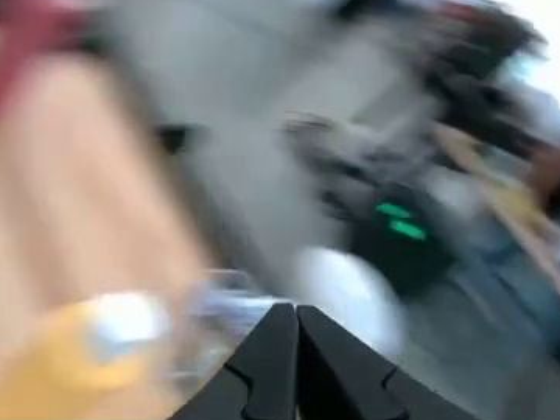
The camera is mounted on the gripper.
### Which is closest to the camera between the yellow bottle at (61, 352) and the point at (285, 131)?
the yellow bottle at (61, 352)

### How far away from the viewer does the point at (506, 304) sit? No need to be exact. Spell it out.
two hundred sixty-seven centimetres

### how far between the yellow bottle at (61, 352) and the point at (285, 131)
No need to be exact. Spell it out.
three hundred forty-seven centimetres

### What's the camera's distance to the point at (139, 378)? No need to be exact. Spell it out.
forty-one centimetres

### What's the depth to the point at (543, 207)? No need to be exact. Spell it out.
two hundred eighty-nine centimetres

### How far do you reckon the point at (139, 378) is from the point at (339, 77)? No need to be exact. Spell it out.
three hundred eighty-two centimetres

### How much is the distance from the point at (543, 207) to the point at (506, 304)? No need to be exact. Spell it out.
sixty-two centimetres

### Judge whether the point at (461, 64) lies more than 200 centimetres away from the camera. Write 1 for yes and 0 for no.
1

